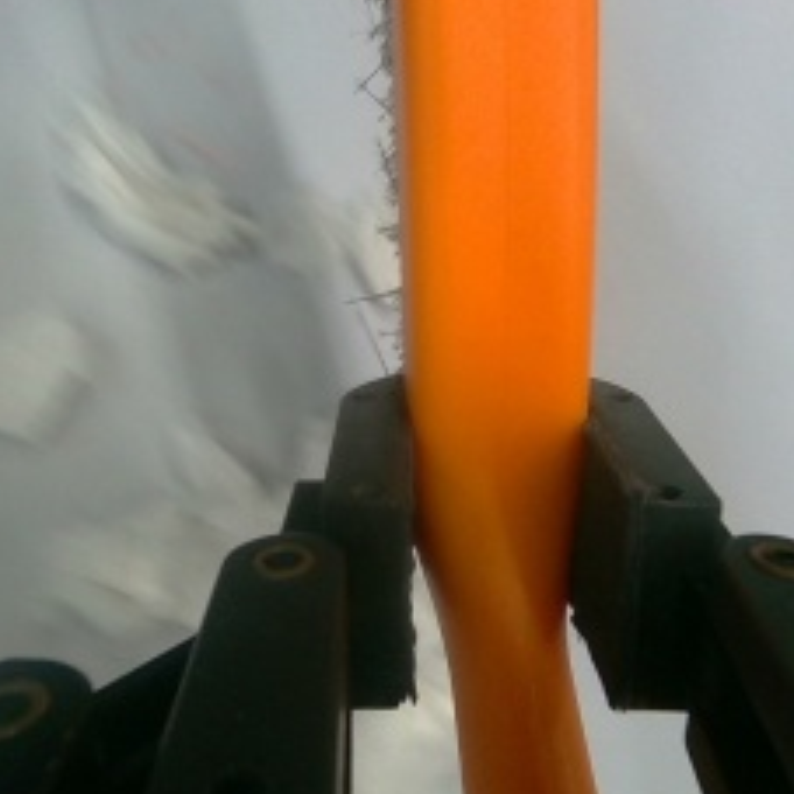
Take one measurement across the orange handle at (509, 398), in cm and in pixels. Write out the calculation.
Actual span ≈ 2.1 cm
Edges: (410, 398), (585, 398)
Span in pixels = 585 − 410 = 175 px
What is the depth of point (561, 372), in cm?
8.8
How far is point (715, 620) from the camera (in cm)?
7.1
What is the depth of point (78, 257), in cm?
21.7
